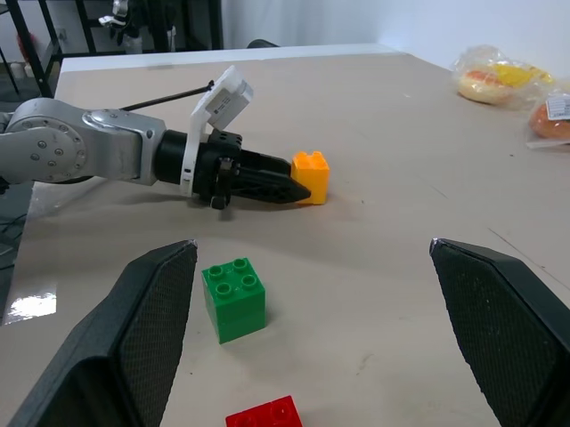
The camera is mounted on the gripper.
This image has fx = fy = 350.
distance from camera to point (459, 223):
32.1 cm.
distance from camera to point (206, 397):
18.8 cm.
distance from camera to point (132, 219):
30.7 cm.
